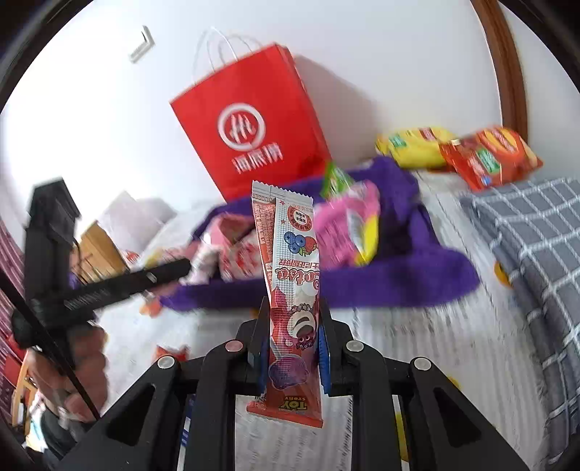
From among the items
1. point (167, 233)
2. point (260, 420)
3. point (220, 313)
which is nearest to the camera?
point (260, 420)

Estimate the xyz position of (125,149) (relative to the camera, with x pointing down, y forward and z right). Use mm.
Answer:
(-303, 499, -527)

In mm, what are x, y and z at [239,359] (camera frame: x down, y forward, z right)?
(41, 72, -20)

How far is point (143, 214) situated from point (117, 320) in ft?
1.252

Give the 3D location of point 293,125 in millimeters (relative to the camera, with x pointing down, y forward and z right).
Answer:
(-197, 324, -1)

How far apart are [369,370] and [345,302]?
122 mm

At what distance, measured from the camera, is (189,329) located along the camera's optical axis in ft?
0.765

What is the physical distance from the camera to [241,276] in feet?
0.821

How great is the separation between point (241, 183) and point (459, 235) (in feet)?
1.229

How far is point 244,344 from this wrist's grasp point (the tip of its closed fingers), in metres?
0.055

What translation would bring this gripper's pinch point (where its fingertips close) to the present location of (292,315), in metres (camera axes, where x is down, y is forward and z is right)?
(-0.008, -0.040, -0.002)

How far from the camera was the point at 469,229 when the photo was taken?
0.193m

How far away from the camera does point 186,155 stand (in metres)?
0.504

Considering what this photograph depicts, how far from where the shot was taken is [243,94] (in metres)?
0.293

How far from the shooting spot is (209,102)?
30.5 centimetres

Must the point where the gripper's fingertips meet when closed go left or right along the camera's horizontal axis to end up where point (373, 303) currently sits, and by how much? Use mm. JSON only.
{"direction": "right", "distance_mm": 65}

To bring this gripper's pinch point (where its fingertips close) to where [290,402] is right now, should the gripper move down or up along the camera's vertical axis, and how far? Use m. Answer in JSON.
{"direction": "down", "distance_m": 0.033}

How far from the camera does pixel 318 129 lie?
380mm

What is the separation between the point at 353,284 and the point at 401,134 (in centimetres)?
32.0

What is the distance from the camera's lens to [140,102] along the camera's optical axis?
0.395 meters

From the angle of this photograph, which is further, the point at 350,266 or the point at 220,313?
the point at 220,313

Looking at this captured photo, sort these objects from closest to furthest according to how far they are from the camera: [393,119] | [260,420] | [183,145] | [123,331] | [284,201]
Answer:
[284,201]
[260,420]
[123,331]
[393,119]
[183,145]

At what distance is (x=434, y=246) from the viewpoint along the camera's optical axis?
16.0 cm

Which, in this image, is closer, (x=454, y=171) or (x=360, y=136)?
(x=454, y=171)

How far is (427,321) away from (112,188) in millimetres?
947

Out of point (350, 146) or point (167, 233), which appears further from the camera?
point (167, 233)

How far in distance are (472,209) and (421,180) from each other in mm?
132
